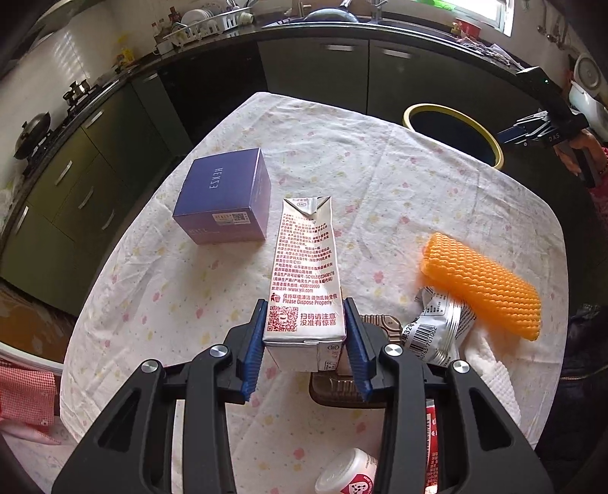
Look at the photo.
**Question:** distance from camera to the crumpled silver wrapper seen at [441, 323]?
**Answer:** It's 5.4 inches away.

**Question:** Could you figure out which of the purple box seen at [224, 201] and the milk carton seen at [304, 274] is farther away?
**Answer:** That would be the purple box.

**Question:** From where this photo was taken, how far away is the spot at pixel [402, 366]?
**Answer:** Roughly 2.6 inches.

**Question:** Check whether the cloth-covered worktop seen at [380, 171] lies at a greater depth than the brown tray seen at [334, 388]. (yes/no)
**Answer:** yes

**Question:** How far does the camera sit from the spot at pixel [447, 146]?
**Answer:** Maybe 10.5 inches.

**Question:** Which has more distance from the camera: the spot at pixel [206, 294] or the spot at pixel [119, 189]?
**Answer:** Looks like the spot at pixel [119, 189].

